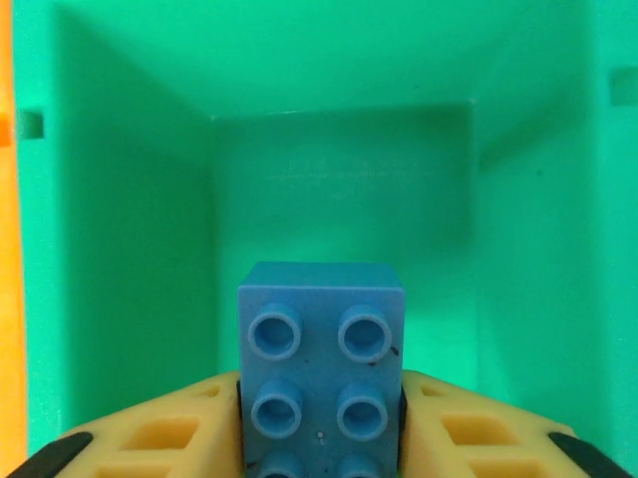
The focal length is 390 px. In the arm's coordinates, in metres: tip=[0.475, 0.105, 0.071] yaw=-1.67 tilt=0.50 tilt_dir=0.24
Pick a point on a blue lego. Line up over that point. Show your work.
Blue lego: pixel (321, 349)
Spot straight below the gripper: (321, 391)
Offset right in the picture ≈ 0.002 m
Offset up in the picture ≈ 0.015 m
Picture right, in the arm's axes = (cos(yaw), sin(yaw)) = (cos(-1.67), sin(-1.67)) = (-0.099, -0.995)
Picture up, in the arm's axes = (-sin(yaw), cos(yaw)) = (0.995, -0.099)
Move = offset right · picture right + offset up · picture up = 0.002 · (-0.099, -0.995) + 0.015 · (0.995, -0.099) = (0.015, -0.003) m
Target = tip + move = (0.475, 0.105) + (0.015, -0.003) = (0.490, 0.102) m
Distance to move = √(0.015² + (-0.003)²) = 0.015 m
Lined up to begin with (within 0.02 m)? 0.015 < 0.02, so yes
